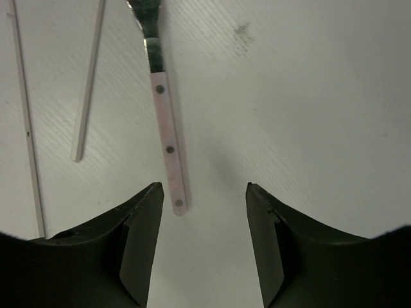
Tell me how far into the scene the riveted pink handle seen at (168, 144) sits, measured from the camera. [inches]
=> around 8.0 inches
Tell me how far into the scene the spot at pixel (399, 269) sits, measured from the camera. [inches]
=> around 1.4 inches
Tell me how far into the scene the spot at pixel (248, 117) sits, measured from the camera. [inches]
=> around 7.8 inches
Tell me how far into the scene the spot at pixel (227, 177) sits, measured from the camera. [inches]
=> around 8.3 inches
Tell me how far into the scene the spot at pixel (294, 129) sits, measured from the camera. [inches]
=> around 7.9 inches
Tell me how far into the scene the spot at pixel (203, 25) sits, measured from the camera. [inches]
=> around 7.2 inches
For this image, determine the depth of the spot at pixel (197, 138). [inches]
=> around 8.0 inches
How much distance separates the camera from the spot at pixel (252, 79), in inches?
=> around 7.6 inches
